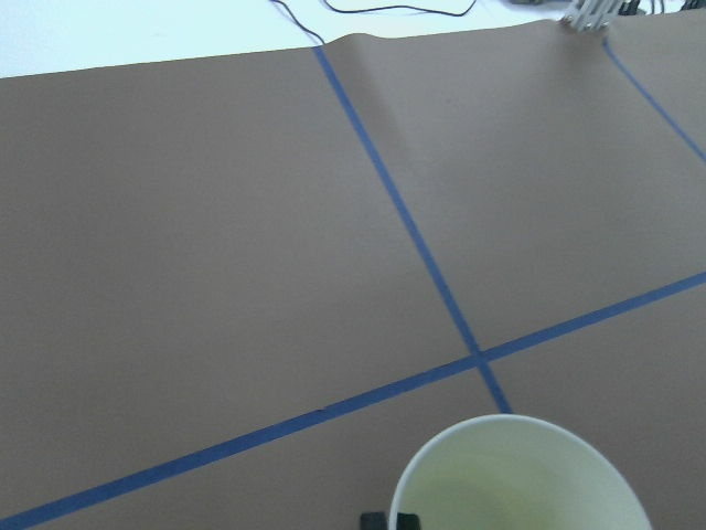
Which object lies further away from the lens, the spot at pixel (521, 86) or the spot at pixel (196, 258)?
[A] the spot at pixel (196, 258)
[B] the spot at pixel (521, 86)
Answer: B
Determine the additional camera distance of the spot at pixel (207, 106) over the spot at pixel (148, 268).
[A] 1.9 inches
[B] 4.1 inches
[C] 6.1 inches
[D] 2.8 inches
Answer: B
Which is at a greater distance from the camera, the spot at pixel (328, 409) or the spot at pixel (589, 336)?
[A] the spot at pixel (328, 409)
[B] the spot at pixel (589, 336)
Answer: B
